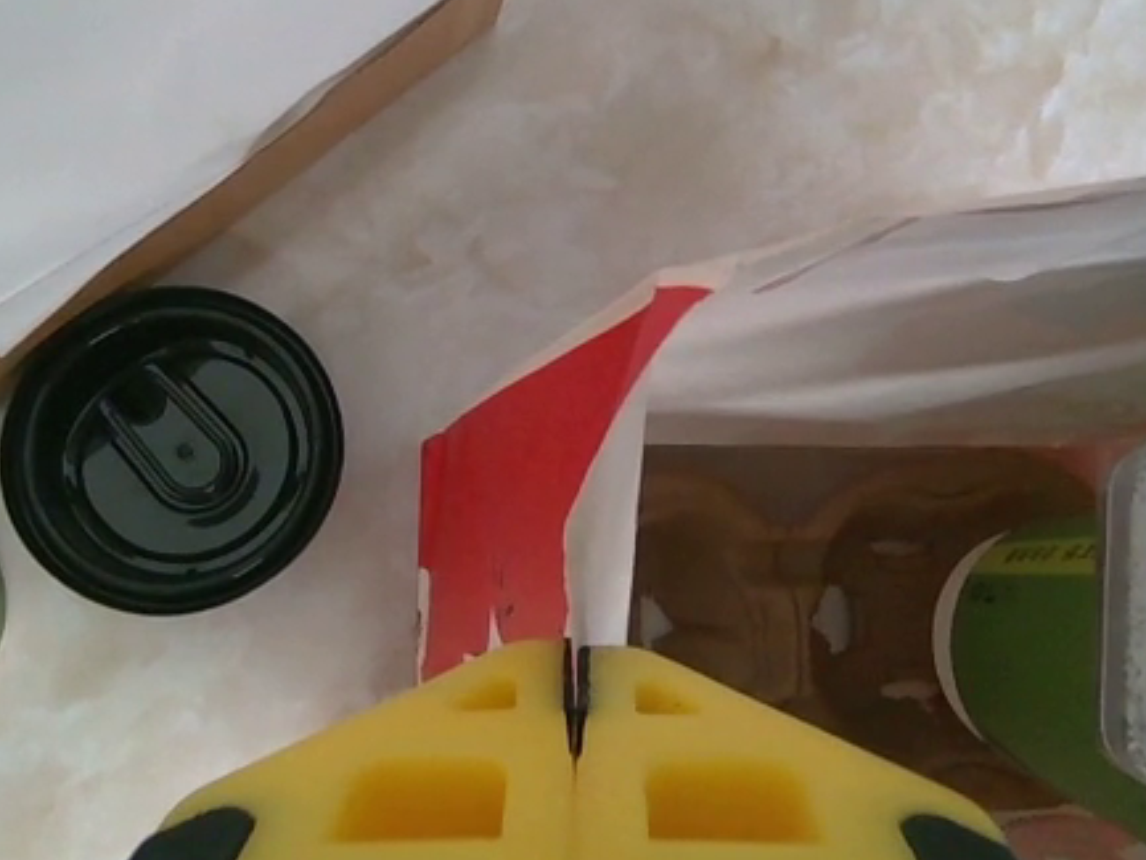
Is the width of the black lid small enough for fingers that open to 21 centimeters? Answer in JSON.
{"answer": true}
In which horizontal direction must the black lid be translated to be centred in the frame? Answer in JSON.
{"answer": "right"}
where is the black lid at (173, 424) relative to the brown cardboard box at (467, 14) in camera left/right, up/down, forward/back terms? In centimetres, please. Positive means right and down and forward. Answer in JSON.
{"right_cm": -8.0, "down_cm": 12.5, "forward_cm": -3.2}
